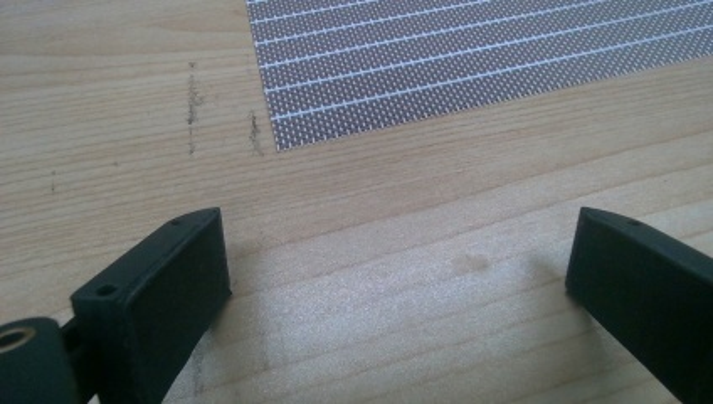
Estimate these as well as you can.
Seen from the camera, the spot at pixel (x=187, y=132) lies further off than the spot at pixel (x=427, y=339) by about 0.03 meters.
Measured from the camera, the closer of the spot at pixel (x=261, y=285) and the spot at pixel (x=446, y=137) is the spot at pixel (x=261, y=285).
The depth of the spot at pixel (x=21, y=255) is 0.10 meters.
Along the camera's viewing axis, the spot at pixel (x=219, y=320) is 0.10 meters out.
The spot at pixel (x=560, y=138) is at a depth of 0.12 meters.
